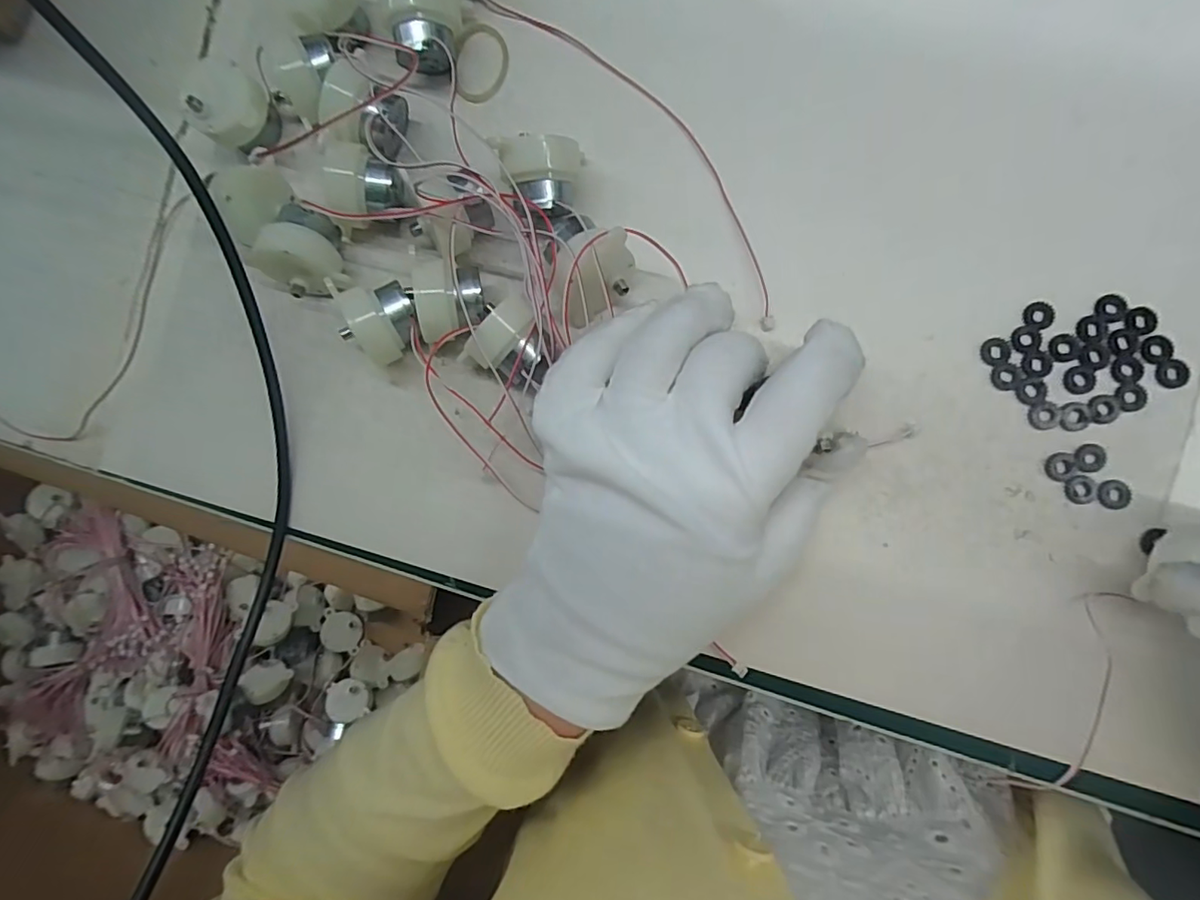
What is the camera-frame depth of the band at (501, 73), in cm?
24.1
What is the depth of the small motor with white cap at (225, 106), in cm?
23.8
